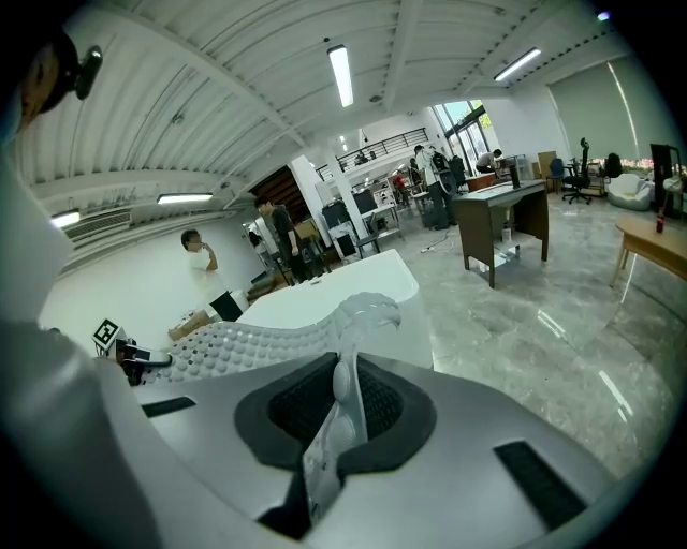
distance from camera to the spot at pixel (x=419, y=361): 78.9 centimetres
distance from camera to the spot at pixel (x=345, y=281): 112.0 centimetres
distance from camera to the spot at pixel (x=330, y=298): 97.7 centimetres
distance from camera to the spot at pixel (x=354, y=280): 107.1 centimetres
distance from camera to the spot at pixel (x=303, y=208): 450.5 centimetres
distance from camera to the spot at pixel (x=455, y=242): 214.6 centimetres
